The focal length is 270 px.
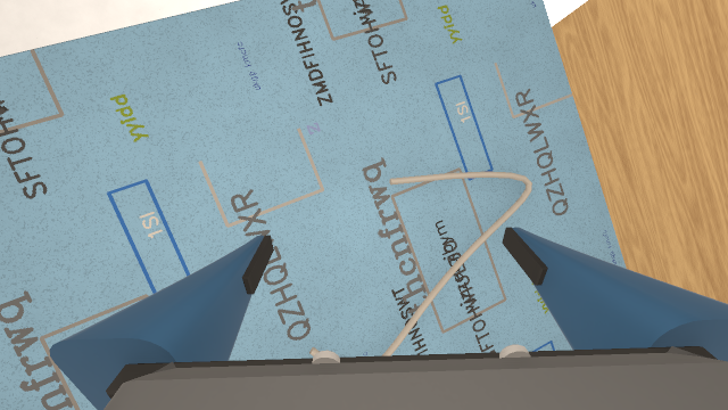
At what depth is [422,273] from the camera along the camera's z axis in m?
0.212

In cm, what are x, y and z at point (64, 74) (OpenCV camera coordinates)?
(-18.1, -7.9, 16.6)

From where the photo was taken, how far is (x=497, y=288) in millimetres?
224

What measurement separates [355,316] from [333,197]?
8.8cm

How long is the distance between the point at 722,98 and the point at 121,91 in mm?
688

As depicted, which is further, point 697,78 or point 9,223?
point 697,78

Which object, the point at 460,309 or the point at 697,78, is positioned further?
the point at 697,78

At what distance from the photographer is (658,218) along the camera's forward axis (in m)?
0.507

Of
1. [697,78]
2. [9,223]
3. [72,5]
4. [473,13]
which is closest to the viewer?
[9,223]

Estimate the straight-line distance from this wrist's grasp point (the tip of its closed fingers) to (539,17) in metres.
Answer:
0.249

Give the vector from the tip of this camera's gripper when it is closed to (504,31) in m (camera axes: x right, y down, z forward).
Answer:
(0.105, -0.155, 0.112)

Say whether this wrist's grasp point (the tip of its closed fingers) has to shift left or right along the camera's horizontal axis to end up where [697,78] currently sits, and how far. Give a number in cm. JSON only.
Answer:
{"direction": "right", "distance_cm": 47.2}

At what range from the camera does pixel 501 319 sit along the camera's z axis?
225 millimetres

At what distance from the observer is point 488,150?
222 millimetres

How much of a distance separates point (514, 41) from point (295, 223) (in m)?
0.229

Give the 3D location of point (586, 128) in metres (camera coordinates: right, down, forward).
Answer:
(0.459, -0.158, 0.565)

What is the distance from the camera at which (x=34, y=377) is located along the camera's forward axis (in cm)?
16.4

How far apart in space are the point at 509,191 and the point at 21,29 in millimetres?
1191

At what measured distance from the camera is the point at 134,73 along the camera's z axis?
173 mm

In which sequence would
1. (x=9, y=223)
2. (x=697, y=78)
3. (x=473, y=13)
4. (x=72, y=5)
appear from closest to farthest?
(x=9, y=223)
(x=473, y=13)
(x=697, y=78)
(x=72, y=5)

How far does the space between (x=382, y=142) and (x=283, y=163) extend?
0.073m

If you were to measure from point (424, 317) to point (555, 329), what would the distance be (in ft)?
0.400

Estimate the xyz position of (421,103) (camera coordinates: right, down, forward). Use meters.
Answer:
(0.044, -0.078, 0.210)

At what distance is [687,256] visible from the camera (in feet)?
1.596

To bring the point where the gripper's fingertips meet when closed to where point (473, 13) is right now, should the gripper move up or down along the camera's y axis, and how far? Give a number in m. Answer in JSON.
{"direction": "up", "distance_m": 0.166}

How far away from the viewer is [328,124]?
0.645 ft
